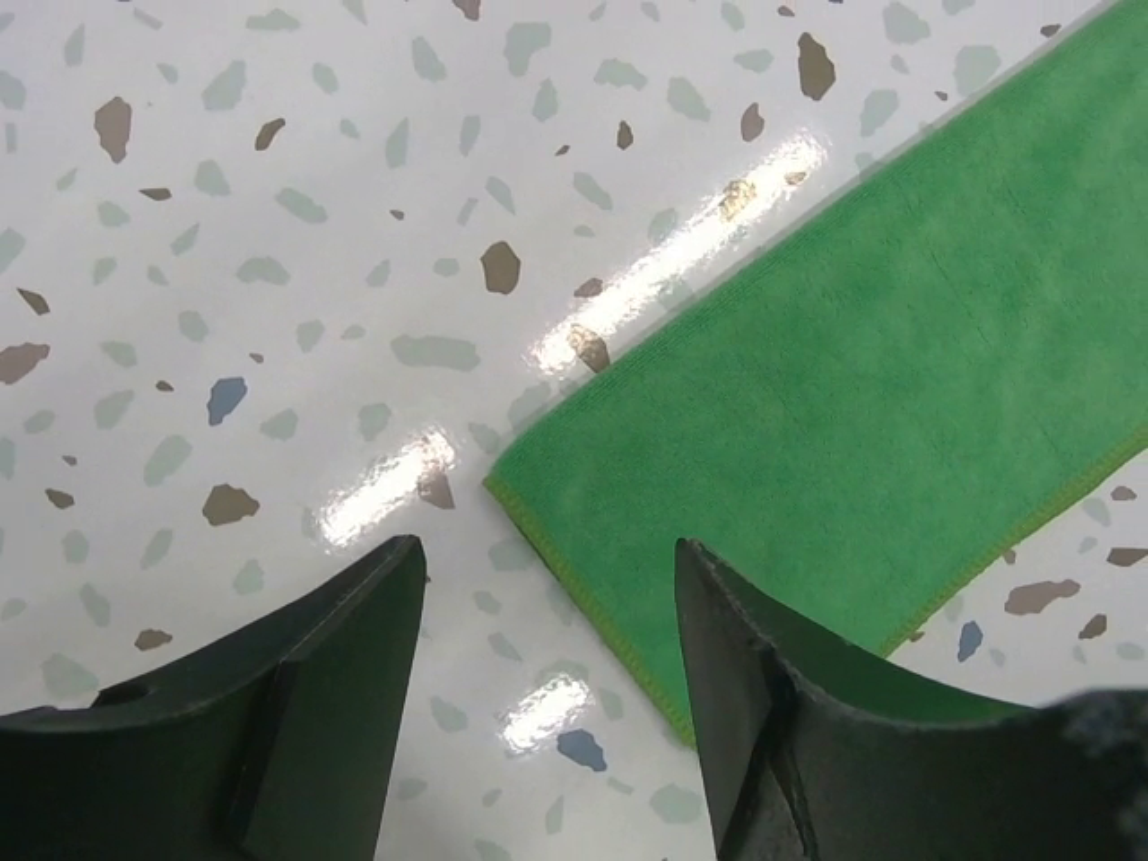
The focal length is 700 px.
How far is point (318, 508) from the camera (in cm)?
25.3
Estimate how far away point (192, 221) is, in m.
0.25
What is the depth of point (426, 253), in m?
0.25
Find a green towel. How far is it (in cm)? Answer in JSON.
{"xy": [915, 381], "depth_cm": 26.2}
